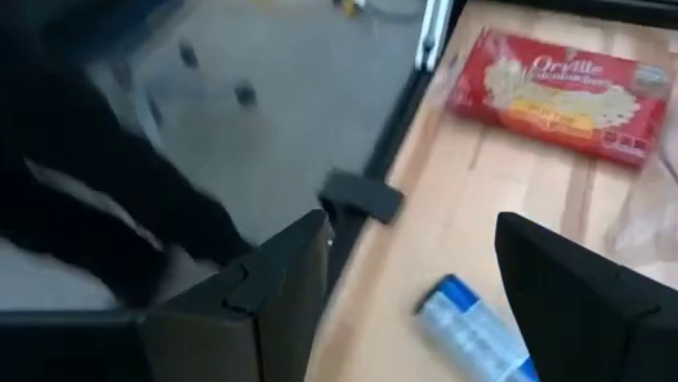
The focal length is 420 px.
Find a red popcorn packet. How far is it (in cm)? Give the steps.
Location: (561, 90)
Endpoints: (464, 64), (661, 122)
Size in pixels = sqrt((661 - 464)^2 + (122 - 64)^2) = 205 px
Actual size: about 15.8 cm
Depth = focal length * actual size / size in pixels = 420 * 15.8 / 205 = 32.4 cm
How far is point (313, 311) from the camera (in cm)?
9.1
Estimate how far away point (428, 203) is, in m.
0.31
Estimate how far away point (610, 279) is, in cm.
6.8
